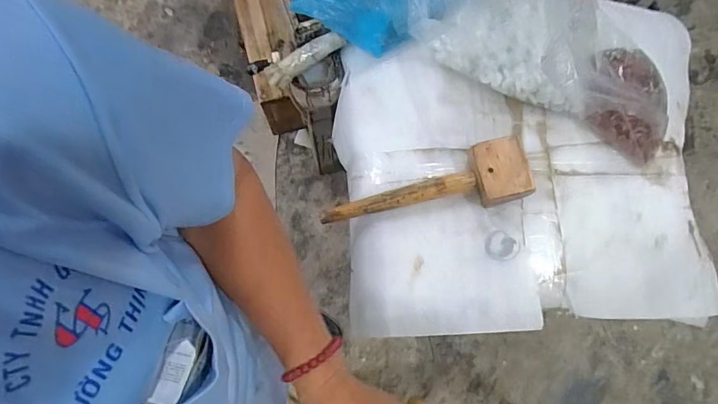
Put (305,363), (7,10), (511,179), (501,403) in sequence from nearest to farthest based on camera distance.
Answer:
(7,10), (305,363), (511,179), (501,403)

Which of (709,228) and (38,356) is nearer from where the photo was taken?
(38,356)

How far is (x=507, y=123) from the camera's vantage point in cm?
66.5

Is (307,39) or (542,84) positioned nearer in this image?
(542,84)

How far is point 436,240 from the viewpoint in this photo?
2.047 ft

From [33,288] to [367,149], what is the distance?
529mm

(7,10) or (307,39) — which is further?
(307,39)

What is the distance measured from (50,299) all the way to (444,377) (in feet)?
3.967

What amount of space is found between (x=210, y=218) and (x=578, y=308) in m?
0.515

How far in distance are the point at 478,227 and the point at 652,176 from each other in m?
0.260

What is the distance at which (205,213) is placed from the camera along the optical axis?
0.343 metres

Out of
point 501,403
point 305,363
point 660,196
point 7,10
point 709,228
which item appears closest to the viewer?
point 7,10

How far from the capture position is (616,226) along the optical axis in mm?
629

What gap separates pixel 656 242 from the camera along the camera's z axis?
0.636 meters

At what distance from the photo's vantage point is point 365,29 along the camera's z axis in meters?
0.662

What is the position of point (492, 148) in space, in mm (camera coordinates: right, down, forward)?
(171, -69, 598)

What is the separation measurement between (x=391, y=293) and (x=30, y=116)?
50.0 cm

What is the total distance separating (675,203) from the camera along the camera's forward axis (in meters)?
0.650

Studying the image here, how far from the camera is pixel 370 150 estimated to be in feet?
2.205

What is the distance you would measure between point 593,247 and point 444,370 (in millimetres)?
756

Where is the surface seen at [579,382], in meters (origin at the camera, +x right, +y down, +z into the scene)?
(0.589, 0.482, 1.250)

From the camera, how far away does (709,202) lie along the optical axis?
138.5cm

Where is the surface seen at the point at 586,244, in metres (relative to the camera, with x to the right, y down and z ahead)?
(0.306, 0.058, 0.629)
